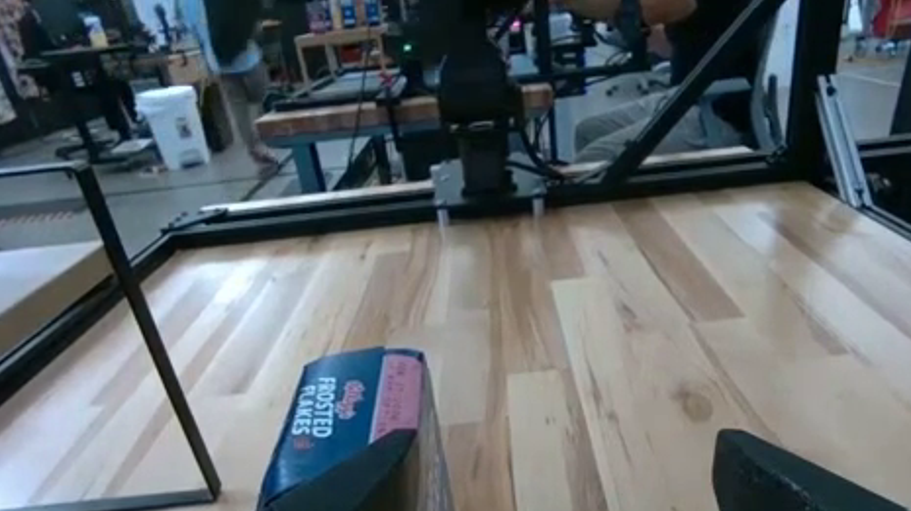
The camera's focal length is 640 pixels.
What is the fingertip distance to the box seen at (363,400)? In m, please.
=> 0.087 meters
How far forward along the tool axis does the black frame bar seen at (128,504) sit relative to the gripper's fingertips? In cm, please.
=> 19.7 centimeters
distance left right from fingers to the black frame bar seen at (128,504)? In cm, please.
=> 22.3 centimeters to the left
